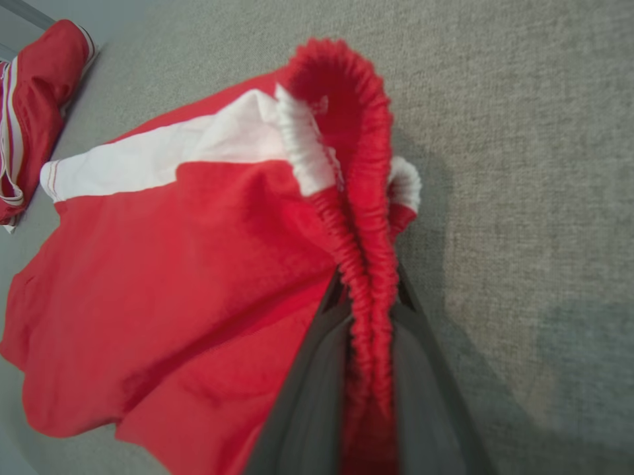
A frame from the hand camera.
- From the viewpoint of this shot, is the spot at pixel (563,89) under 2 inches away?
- No
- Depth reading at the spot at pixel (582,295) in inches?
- 2.8 inches, roughly.
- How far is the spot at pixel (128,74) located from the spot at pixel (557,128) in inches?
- They're about 12.3 inches apart.
